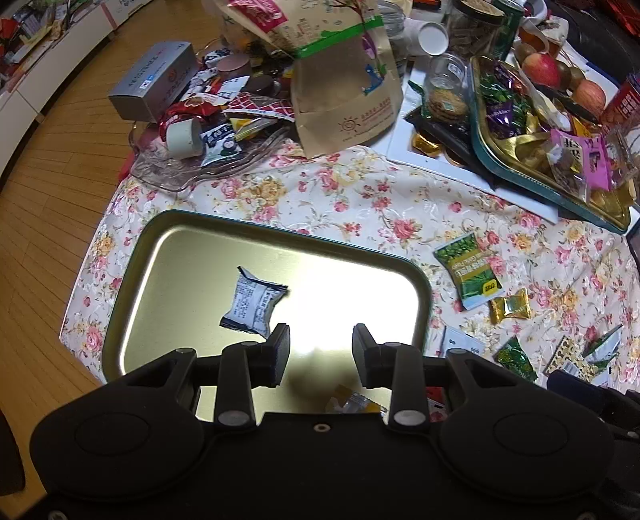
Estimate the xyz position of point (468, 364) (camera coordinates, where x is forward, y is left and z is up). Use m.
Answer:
(0.084, -0.047, -0.033)

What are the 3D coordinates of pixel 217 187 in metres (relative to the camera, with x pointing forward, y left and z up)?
(0.303, 0.115, 0.079)

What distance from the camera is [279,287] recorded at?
0.879 ft

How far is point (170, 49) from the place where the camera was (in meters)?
0.305

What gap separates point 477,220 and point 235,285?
0.269 meters

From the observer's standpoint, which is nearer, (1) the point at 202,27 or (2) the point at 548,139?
(2) the point at 548,139

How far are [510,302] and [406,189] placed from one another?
0.158 m

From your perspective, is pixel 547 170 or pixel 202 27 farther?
pixel 202 27

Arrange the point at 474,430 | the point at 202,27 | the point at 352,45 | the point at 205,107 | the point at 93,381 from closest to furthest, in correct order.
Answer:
the point at 474,430, the point at 352,45, the point at 205,107, the point at 93,381, the point at 202,27

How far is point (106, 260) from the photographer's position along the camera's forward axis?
0.295 meters

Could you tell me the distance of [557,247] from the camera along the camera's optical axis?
0.919ft

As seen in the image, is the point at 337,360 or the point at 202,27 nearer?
the point at 337,360

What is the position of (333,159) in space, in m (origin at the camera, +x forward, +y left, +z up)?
(0.323, -0.011, 0.114)

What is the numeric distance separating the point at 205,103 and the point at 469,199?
325 mm

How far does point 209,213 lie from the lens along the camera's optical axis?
0.308 m

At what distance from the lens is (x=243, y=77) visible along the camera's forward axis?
1.101ft

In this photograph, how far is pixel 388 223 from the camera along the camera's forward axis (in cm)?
30.1

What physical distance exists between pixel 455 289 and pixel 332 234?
137 mm

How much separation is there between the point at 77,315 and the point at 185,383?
0.345 meters

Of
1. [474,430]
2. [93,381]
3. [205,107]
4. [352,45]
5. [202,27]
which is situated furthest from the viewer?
[202,27]

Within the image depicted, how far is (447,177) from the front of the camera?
298mm

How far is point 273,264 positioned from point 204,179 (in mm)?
128

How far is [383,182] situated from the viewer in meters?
0.290
